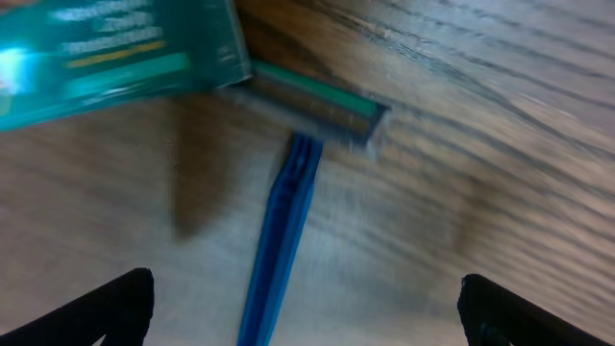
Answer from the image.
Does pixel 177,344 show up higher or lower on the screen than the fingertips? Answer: lower
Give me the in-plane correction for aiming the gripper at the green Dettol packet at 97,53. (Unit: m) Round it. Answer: left by 0.05 m, up by 0.07 m
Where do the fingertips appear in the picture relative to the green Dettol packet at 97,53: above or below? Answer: below
